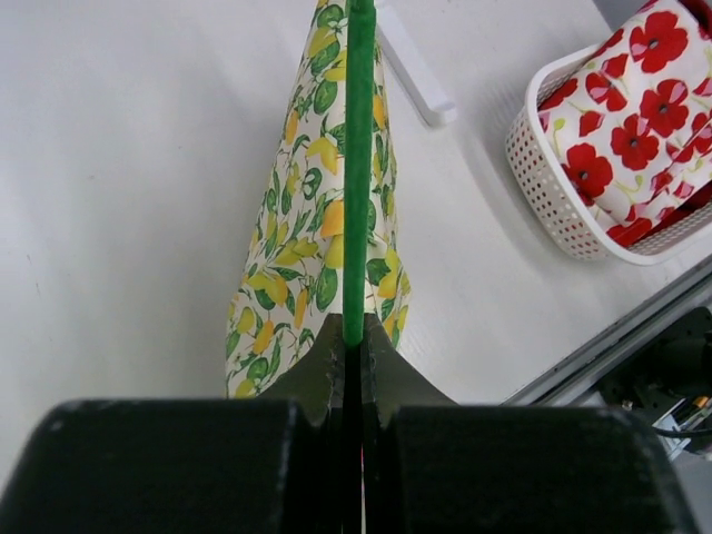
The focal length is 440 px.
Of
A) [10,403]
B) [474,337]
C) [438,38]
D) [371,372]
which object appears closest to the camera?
[371,372]

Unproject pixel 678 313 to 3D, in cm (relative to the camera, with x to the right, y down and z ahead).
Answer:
(40.5, 5.3, 53.9)

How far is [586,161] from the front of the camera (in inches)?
18.38

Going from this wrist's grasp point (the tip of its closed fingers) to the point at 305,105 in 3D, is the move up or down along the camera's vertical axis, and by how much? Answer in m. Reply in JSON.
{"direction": "up", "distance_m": 0.124}

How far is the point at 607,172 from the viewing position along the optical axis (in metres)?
0.469

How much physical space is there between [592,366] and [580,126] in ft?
0.884

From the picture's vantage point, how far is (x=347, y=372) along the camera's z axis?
0.302 ft

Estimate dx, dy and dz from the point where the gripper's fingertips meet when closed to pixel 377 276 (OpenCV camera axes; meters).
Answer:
(0.012, -0.015, 0.073)

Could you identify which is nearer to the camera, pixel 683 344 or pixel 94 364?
pixel 94 364

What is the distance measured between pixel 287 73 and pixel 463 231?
10.22 inches

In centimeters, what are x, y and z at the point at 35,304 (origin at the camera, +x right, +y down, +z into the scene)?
(-27.2, 2.8, 36.0)

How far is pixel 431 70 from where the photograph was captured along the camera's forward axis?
0.522 metres

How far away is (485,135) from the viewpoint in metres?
0.523

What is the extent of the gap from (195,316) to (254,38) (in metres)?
0.308

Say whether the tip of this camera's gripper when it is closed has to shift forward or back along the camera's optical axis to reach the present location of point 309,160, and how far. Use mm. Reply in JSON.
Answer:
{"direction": "forward", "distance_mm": 109}

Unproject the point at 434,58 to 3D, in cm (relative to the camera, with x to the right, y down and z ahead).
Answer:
(9.4, -26.1, 52.8)

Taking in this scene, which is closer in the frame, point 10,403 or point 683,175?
point 10,403

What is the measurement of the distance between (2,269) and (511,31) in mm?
634

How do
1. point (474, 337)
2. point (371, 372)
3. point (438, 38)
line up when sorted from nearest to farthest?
1. point (371, 372)
2. point (474, 337)
3. point (438, 38)

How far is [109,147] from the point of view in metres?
0.404

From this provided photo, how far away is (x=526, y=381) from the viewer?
0.464m

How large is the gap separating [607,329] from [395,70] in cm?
39.6

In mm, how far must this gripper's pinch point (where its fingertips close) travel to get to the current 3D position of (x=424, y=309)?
309

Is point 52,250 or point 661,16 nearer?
point 52,250

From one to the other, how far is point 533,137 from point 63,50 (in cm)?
47.7

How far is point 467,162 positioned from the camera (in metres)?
0.506

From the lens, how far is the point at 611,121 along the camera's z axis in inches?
18.54
